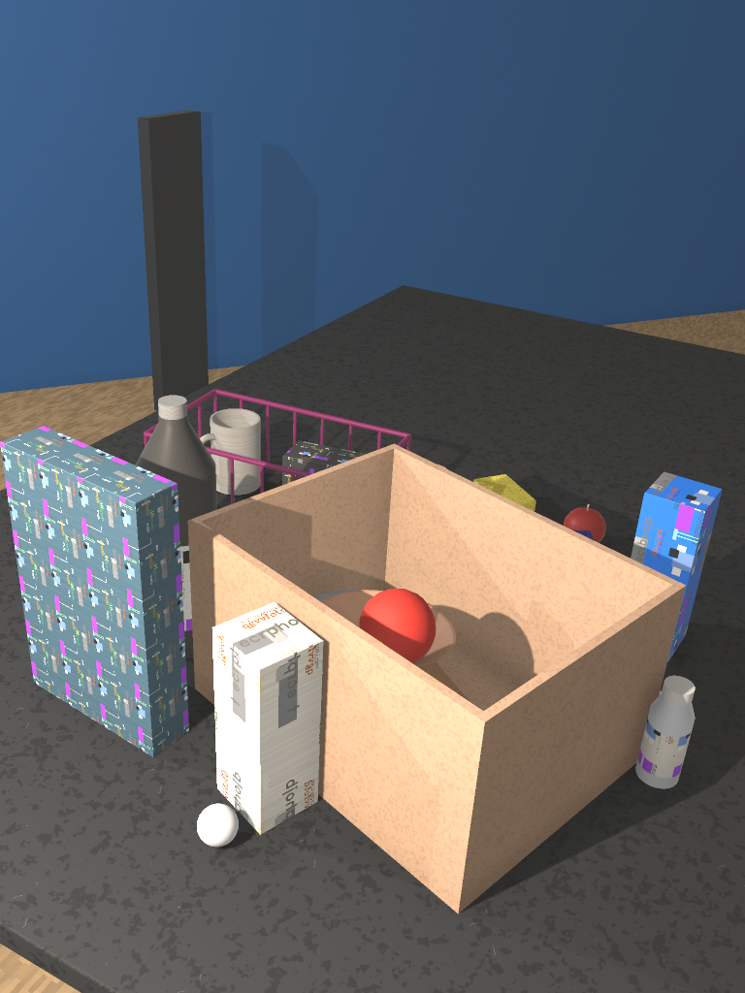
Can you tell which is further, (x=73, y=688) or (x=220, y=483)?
(x=220, y=483)

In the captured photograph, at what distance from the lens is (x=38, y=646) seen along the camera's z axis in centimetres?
106.8

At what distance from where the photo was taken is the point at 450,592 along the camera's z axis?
3.893 ft

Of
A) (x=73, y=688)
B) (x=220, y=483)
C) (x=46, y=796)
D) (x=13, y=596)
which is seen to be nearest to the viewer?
(x=46, y=796)

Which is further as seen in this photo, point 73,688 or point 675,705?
point 73,688

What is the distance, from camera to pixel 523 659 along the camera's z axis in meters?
1.130

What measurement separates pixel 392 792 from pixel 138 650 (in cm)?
28.1

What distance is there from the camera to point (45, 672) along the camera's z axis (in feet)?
3.545

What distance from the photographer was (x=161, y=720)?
1.003 m

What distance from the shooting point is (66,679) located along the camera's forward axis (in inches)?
41.66

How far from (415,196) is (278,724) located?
3.290 m

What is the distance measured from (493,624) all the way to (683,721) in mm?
254

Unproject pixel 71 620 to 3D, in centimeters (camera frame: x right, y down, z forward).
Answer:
(-30.9, 12.7, 100.7)

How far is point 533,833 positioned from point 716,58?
411.7 centimetres

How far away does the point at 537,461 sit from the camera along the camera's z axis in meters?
1.678

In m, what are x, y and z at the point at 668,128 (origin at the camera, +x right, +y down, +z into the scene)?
(1.275, -1.584, 4.217)

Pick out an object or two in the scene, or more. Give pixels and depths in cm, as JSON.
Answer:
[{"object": "ball", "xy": [217, 825], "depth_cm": 89.5}, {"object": "mug", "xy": [238, 445], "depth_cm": 147.6}]

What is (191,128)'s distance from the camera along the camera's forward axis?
3.157 m
